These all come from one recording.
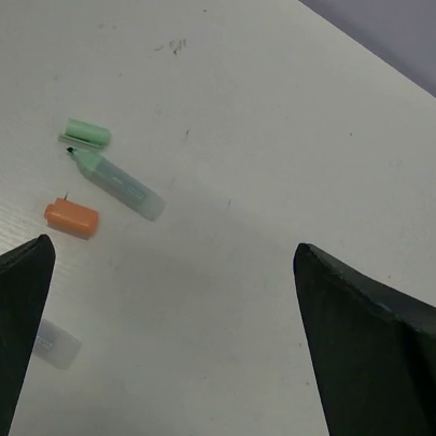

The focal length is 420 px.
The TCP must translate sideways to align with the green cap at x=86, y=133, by 0.092 meters to the left.
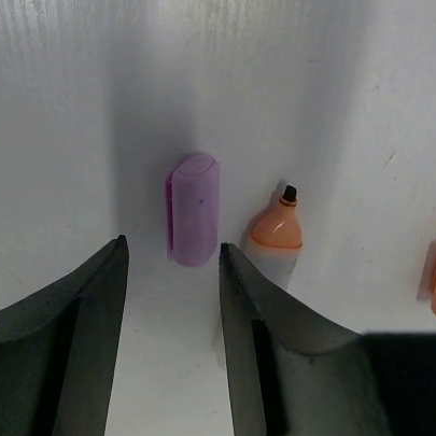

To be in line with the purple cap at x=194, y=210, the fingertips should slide 0.007 meters to the right.
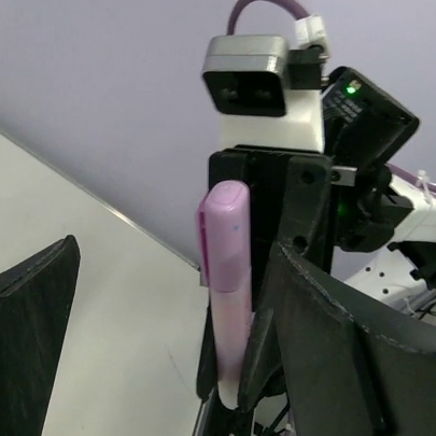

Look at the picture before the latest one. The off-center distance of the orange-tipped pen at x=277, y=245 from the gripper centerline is 0.042 meters to the right.
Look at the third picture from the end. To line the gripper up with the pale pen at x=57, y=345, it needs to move 0.105 meters to the left.
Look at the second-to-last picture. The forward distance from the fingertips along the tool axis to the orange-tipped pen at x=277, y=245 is 0.018 meters.
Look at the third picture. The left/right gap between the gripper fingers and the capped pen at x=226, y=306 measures 0.022 meters to the right.
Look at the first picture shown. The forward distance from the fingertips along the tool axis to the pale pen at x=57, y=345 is 0.047 meters.
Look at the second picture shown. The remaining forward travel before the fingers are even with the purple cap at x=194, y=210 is 0.014 meters.
